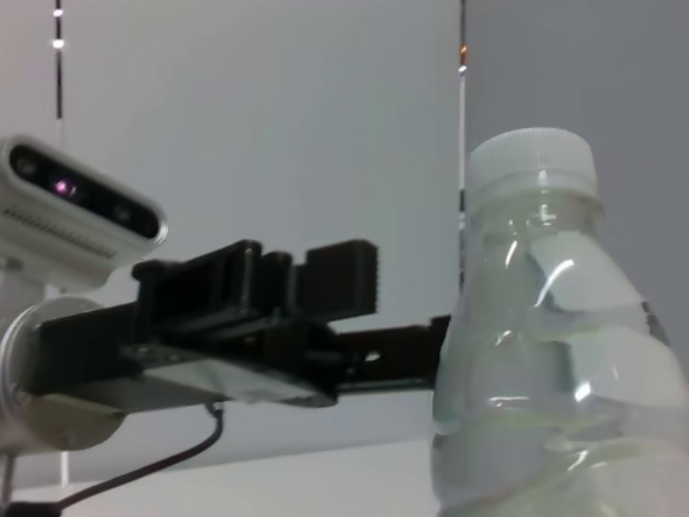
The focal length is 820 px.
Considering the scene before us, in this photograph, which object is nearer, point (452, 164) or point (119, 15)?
point (119, 15)

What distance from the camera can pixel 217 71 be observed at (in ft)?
2.555

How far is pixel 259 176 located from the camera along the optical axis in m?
0.801

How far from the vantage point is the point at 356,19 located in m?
0.823

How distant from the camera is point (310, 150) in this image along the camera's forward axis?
0.816 m

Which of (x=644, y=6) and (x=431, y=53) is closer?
(x=644, y=6)

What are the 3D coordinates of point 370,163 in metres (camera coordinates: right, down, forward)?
(0.026, -0.098, 0.839)

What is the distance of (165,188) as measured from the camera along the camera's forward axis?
772 millimetres

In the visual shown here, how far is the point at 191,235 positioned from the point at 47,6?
234 millimetres

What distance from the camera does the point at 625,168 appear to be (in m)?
0.640

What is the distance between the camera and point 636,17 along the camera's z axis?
623 millimetres

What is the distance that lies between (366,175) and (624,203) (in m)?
0.281

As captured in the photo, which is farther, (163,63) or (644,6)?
(163,63)

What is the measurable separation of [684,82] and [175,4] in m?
0.447

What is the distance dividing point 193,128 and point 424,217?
255 millimetres

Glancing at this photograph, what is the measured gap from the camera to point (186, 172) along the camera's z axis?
30.59 inches

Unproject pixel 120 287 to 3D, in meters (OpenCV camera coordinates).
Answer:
(-0.204, 0.026, 0.767)
